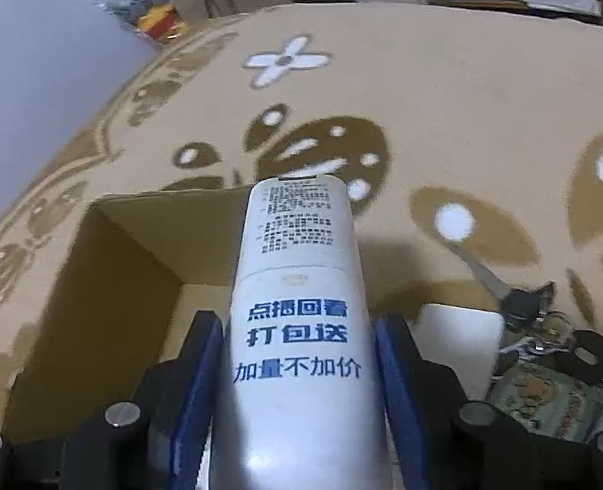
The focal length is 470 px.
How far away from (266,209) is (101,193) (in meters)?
0.396

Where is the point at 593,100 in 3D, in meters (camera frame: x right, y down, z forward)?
(0.230, -0.108, 0.305)

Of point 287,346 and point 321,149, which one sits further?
point 321,149

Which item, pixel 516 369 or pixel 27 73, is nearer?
pixel 516 369

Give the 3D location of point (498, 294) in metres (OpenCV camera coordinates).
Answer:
(0.117, 0.031, 0.262)

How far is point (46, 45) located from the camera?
3.621 ft

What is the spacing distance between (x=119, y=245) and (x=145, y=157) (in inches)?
8.40

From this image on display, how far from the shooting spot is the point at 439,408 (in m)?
0.081

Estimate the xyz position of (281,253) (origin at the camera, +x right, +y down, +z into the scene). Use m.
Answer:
(-0.005, 0.002, 0.121)

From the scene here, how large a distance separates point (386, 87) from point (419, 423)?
1.200 ft

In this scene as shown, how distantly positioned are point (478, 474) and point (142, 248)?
27.7cm

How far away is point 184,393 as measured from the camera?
0.281ft

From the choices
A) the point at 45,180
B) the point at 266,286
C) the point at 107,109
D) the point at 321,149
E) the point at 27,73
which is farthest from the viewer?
the point at 27,73

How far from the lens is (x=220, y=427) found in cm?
10.1

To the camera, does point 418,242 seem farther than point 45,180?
No

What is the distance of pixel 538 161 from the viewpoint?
29.8 centimetres

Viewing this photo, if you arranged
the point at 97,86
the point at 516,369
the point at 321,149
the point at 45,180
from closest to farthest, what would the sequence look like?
the point at 516,369 → the point at 321,149 → the point at 45,180 → the point at 97,86

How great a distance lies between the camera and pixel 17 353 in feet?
1.249

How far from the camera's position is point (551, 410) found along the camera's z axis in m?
0.197

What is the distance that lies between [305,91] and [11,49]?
1.082 m

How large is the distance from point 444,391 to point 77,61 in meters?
1.413

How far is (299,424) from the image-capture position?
95 millimetres

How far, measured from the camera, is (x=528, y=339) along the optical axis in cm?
24.0
